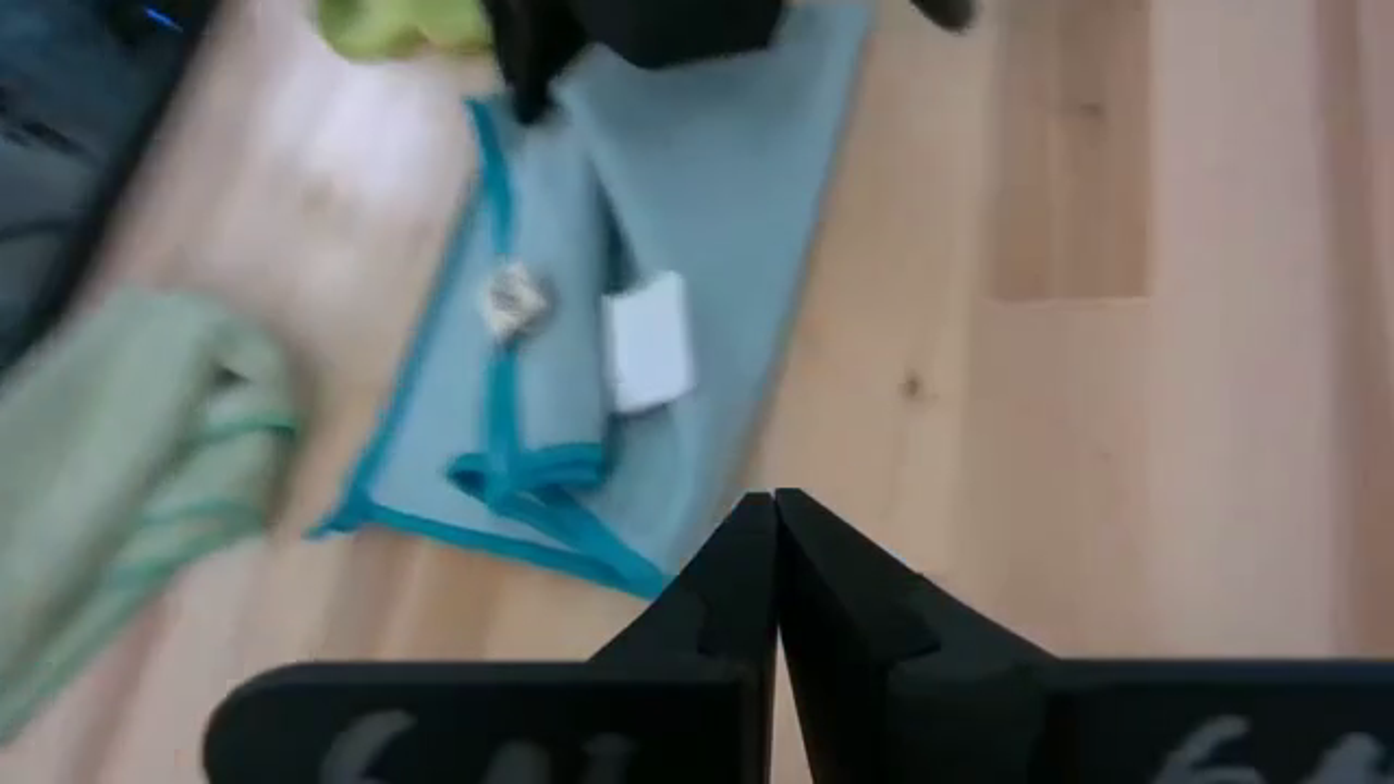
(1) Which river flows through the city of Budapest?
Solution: The Danube
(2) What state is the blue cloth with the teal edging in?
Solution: Partly folded over
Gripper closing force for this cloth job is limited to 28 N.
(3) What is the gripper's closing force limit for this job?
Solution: 28 N
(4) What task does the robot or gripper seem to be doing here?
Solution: It seems to be folding or handling cloths on a wooden surface.
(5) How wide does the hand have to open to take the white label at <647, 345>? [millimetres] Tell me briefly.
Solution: Probably around 29mm.
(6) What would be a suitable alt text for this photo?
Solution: A blurry wrist-camera view of cloths on a light wooden surface, with dark gripper jaws in the foreground.
